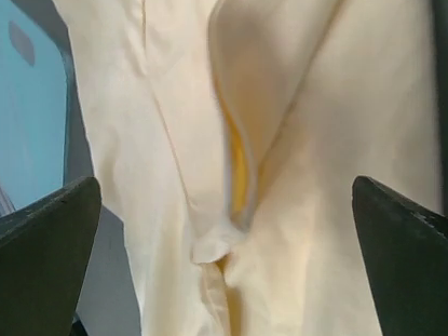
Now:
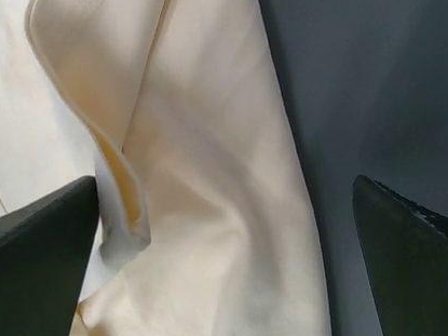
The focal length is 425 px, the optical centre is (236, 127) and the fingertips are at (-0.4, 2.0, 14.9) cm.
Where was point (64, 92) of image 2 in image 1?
[220, 88]
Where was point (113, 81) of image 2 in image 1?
[275, 76]
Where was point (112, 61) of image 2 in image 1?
[279, 56]
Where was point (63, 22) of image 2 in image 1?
[244, 19]
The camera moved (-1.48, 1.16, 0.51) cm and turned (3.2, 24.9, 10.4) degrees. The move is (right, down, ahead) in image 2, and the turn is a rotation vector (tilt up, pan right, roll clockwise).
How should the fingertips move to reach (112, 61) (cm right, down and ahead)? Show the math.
Match in image 1: (279, 56)
Lens distortion: small
Corrected for the turn = (279, 56) rotated by (-3.2, -24.9, -10.4) degrees = (78, 88)
Shift in x = 78 - 112 = -34 px
Pixels from centre = 78 - 236 = -158 px
Depth = (focal length · move right - pixels from centre · move ahead) / shift = (425 · (-1.48) - (-158) · 0.51) / (-34) = (-629 - (-80.58)) / (-34) = -548.42 / (-34) = 16.1 cm
Right of the camera = (x - centre x) · depth / focal length = (112 - 236) · 16.1 / 425 = -4.7 cm
Down from the camera = (y - centre y) · depth / focal length = (61 - 127) · 16.1 / 425 = -2.5 cm
Offset = (right, down, depth) - fingertips = (-4.7, -2.5, 16.1) - (-0.4, 2.0, 14.9) = (-4.3, -4.5, 1.2) cm
Between the fingers? no
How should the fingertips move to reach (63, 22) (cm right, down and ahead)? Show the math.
Match in image 1: (244, 19)
Lens distortion: small
Corrected for the turn = (244, 19) rotated by (-3.2, -24.9, -10.4) degrees = (30, 53)
Shift in x = 30 - 63 = -33 px
Pixels from centre = 30 - 236 = -206 px
Depth = (focal length · move right - pixels from centre · move ahead) / shift = (425 · (-1.48) - (-206) · 0.51) / (-33) = (-629 - (-105.06)) / (-33) = -523.94 / (-33) = 15.9 cm
Right of the camera = (x - centre x) · depth / focal length = (63 - 236) · 15.9 / 425 = -6.5 cm
Down from the camera = (y - centre y) · depth / focal length = (22 - 127) · 15.9 / 425 = -3.9 cm
Offset = (right, down, depth) - fingertips = (-6.5, -3.9, 15.9) - (-0.4, 2.0, 14.9) = (-6.1, -5.9, 1.0) cm
Between the fingers? no
